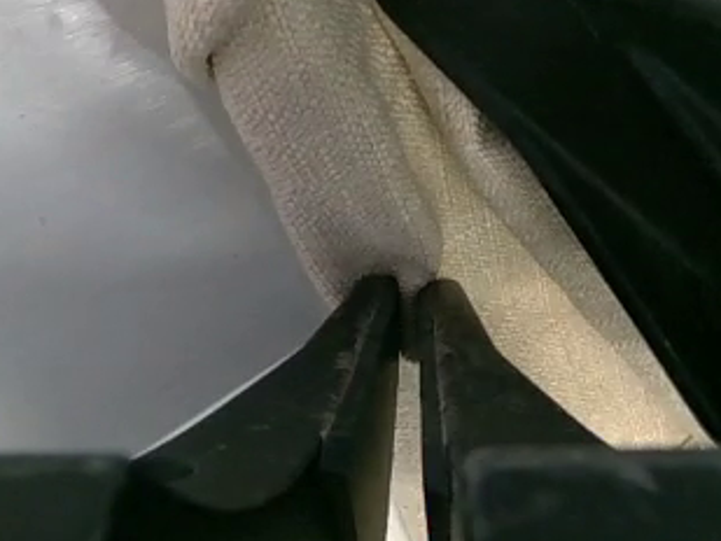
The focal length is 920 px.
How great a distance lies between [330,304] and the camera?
14.6 cm

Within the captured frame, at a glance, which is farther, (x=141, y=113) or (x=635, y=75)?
(x=141, y=113)

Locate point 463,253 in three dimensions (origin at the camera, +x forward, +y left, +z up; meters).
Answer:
(0.149, -0.017, 0.003)

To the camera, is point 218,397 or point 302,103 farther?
point 218,397

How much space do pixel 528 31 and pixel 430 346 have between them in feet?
0.127

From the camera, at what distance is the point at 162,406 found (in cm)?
14.0

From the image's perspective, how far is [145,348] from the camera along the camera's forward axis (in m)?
0.133

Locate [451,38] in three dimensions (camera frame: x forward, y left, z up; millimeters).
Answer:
(109, -11, 28)

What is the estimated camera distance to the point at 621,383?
0.180 m

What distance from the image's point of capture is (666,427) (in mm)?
193

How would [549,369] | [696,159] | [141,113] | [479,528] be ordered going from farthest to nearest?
[549,369]
[141,113]
[696,159]
[479,528]

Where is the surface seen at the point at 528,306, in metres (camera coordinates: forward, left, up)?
(0.160, -0.030, -0.006)

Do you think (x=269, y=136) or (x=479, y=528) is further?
(x=269, y=136)

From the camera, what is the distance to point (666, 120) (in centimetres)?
9.3

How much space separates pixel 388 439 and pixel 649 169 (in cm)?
5.4

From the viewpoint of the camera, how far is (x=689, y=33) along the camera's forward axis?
86mm

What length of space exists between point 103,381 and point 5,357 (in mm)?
15

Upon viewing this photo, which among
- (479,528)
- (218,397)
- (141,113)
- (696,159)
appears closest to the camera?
(479,528)

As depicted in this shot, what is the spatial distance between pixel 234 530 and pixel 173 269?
0.286 feet

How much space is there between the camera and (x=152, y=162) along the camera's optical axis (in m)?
0.118

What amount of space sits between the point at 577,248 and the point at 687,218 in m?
0.046

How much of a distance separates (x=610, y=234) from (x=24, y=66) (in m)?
0.070

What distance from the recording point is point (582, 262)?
14.9 centimetres
